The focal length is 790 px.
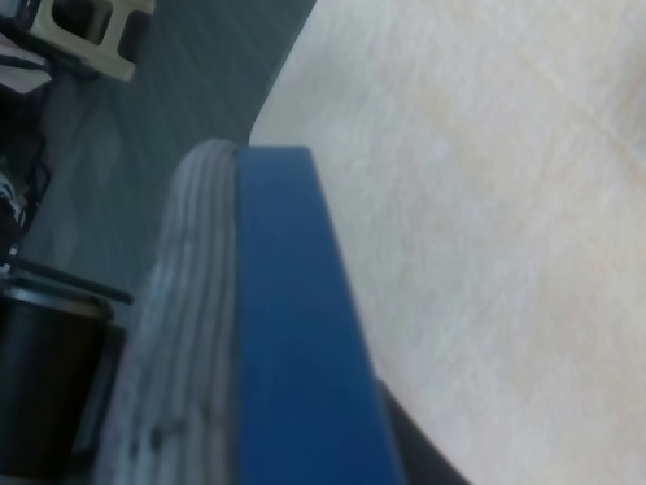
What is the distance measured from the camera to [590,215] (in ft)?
1.119

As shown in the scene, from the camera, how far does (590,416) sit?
1.046 ft

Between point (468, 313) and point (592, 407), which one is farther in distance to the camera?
point (468, 313)

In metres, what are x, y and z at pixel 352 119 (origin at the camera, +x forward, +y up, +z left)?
(0.517, 0.080, -0.019)

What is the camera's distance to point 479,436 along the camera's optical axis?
1.196 feet

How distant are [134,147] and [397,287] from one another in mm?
2683

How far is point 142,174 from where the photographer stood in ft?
9.371

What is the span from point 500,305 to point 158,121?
8.478 feet

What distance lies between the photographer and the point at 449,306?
40.0 cm

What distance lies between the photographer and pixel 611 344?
0.319m

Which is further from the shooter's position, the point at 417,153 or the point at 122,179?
the point at 122,179

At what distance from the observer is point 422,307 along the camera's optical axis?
0.417 meters

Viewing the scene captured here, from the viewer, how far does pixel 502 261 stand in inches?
14.86

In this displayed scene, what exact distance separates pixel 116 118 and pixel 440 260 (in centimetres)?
301.7

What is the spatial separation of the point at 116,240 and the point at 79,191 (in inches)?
24.97

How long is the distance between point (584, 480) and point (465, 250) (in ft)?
0.422

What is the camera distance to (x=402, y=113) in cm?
47.2

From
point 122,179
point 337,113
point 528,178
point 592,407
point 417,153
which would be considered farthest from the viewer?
point 122,179

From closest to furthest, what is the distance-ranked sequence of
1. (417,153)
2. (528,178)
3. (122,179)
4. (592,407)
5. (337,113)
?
1. (592,407)
2. (528,178)
3. (417,153)
4. (337,113)
5. (122,179)

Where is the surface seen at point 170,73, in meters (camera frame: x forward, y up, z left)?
(2.842, 0.596, 0.536)

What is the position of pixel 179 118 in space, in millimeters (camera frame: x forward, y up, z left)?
(2681, 413, 477)

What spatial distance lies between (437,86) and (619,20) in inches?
4.64

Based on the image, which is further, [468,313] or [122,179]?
[122,179]
